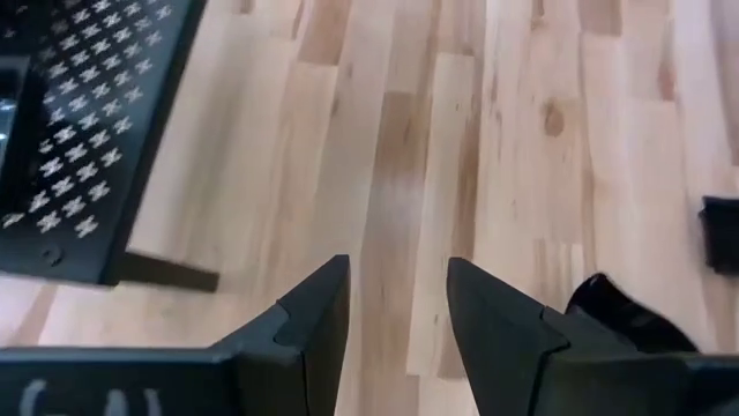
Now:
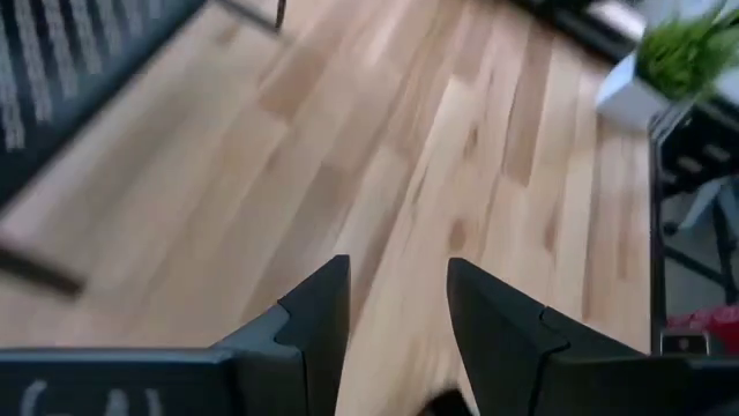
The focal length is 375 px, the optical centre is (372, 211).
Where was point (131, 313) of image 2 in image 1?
[264, 290]
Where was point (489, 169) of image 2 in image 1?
[567, 33]
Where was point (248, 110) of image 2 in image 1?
[294, 67]
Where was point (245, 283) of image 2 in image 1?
[352, 234]
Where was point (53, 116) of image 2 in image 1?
[132, 126]
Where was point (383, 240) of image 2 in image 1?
[473, 150]
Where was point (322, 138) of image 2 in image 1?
[375, 67]
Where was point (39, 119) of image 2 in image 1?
[121, 129]
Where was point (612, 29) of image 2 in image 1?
out of view
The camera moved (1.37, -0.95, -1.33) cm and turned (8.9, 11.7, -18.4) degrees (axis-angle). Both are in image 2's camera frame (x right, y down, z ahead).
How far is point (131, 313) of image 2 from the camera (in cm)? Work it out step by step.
Same point in image 1: (264, 290)
Lens distortion: small
Corrected for the turn = (264, 290) rotated by (-8.9, -11.7, 18.4) degrees = (136, 306)
Shift in y = 306 - 313 = -7 px, too small to triangulate
Depth by eye: about 26.2 cm
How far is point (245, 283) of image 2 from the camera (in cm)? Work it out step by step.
Same point in image 1: (352, 234)
Lens distortion: small
Corrected for the turn = (352, 234) rotated by (-8.9, -11.7, 18.4) degrees = (257, 274)
Shift in x = 257 - 245 = 12 px
Pixels from centre = 257 - 372 = -115 px
Depth = (focal length * move right - pixels from centre * move ahead) / shift = (375 * 1.37 - (-115) * (-1.33)) / 12 = (513.75 - 152.95) / 12 = 360.8 / 12 = 30.1 cm
